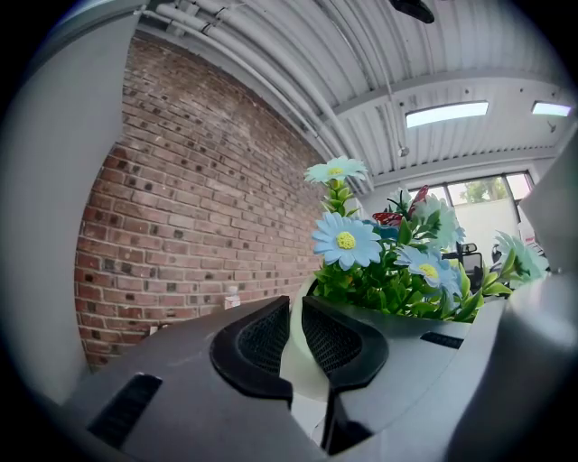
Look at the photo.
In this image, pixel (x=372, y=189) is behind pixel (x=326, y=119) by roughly 113 centimeters.
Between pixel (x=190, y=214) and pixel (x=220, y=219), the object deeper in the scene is pixel (x=220, y=219).
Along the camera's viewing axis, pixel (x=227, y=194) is 71 centimeters out.
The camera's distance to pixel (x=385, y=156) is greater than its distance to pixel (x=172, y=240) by 156 centimeters.
